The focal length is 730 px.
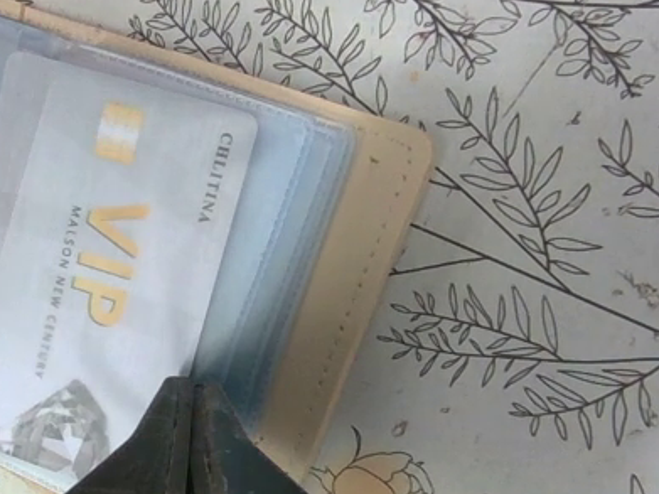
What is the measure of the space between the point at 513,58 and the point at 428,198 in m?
0.029

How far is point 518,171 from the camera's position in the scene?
14.4 cm

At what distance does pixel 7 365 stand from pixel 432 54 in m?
0.110

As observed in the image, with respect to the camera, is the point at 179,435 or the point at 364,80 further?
the point at 364,80

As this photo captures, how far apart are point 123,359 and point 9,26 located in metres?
0.081

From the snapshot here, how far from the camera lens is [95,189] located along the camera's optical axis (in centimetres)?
15.0

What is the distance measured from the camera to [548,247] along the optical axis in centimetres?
14.2

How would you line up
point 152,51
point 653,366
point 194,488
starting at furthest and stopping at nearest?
1. point 152,51
2. point 653,366
3. point 194,488

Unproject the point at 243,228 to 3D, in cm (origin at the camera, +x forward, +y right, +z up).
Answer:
(14.4, -1.7, 0.4)

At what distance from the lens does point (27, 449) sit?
0.501 feet

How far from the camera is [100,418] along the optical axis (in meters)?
0.150

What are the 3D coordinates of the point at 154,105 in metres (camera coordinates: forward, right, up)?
(0.147, -0.036, 0.029)

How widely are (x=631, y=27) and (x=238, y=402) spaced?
9.9 centimetres

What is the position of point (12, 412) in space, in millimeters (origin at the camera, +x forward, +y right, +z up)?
(153, -71, -37)

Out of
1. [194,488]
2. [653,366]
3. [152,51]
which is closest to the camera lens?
[194,488]

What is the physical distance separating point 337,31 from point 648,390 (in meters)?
0.089

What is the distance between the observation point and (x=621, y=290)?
0.139 metres

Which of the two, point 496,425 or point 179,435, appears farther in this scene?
point 496,425

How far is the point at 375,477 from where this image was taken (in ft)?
0.478

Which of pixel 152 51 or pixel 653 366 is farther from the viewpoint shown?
pixel 152 51

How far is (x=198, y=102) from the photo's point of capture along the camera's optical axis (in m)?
0.146

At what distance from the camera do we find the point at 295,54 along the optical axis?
0.155m

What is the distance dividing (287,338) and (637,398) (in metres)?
0.063
